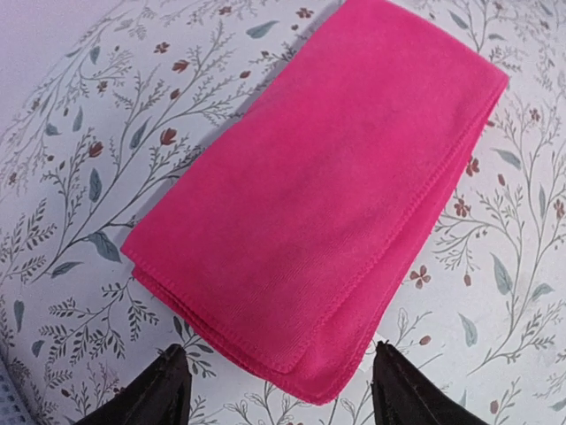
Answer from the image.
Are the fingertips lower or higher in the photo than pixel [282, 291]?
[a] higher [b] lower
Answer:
[b]
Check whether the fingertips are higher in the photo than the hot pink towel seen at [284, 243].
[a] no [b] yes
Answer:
[a]
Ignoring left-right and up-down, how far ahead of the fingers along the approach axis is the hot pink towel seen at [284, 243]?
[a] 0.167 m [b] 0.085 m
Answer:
[b]
